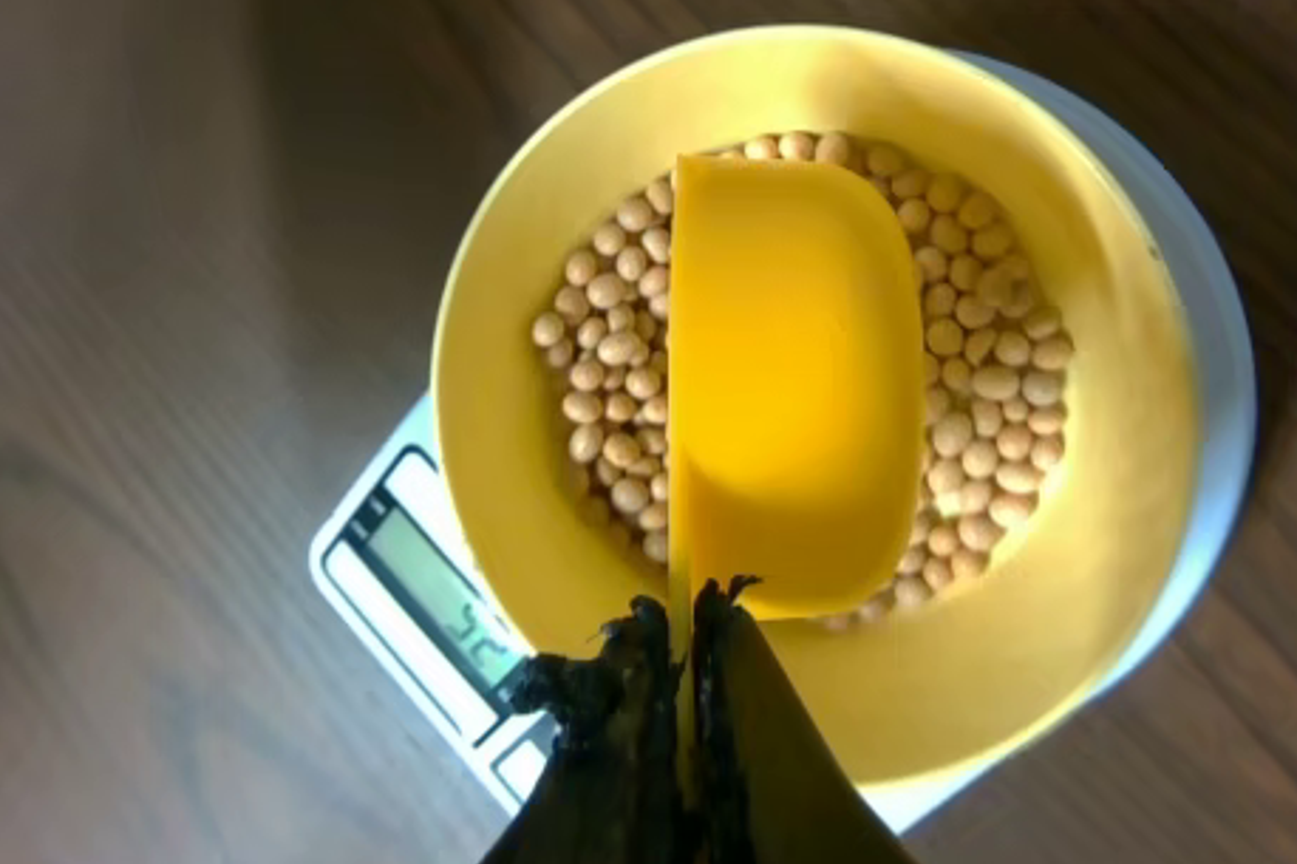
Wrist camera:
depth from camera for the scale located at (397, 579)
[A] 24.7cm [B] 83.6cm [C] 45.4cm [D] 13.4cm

[A]

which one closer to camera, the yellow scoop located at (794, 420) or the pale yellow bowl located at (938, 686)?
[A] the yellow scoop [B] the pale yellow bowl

[A]

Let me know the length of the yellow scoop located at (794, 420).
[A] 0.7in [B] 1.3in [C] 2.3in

[C]

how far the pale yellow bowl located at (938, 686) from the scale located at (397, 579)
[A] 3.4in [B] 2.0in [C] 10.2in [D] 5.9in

[D]

